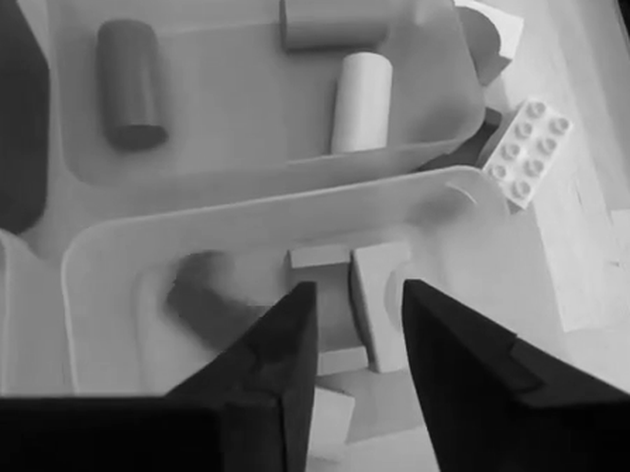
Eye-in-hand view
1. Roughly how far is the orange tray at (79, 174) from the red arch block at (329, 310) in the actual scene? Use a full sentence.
In the real scene, the orange tray at (79, 174) and the red arch block at (329, 310) are separated by 13.1 centimetres, point to point.
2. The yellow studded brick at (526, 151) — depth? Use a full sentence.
From the look of it, the yellow studded brick at (526, 151) is 26.0 centimetres from the camera.
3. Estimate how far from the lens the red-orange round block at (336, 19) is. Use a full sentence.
The camera sees the red-orange round block at (336, 19) at a depth of 25.6 centimetres.
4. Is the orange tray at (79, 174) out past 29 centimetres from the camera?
no
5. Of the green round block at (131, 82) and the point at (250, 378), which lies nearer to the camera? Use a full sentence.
Checking the green round block at (131, 82) against the point at (250, 378), the one with less depth is the point at (250, 378).
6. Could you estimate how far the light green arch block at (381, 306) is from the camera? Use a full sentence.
From the viewpoint of this photo, the light green arch block at (381, 306) is 22.1 centimetres away.
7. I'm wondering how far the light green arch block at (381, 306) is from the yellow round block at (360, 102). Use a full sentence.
The Euclidean distance from the yellow round block at (360, 102) to the light green arch block at (381, 306) measures 10.8 centimetres.
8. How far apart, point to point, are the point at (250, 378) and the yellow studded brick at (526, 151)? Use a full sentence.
The point at (250, 378) and the yellow studded brick at (526, 151) are 24.5 centimetres apart.
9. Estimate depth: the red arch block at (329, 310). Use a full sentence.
Along the camera's viewing axis, the red arch block at (329, 310) is 23.5 centimetres out.
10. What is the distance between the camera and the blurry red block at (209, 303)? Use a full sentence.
The estimated depth of the blurry red block at (209, 303) from the camera is 22.7 centimetres.
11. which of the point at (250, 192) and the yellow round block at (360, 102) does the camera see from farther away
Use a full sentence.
Depth comparison of the point at (250, 192) and the yellow round block at (360, 102): the farther is the yellow round block at (360, 102).
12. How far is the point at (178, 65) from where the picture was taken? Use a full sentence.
From the lens, the point at (178, 65) is about 26.8 centimetres away.
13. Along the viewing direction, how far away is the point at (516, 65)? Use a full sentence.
In camera coordinates, the point at (516, 65) has a depth of 29.5 centimetres.
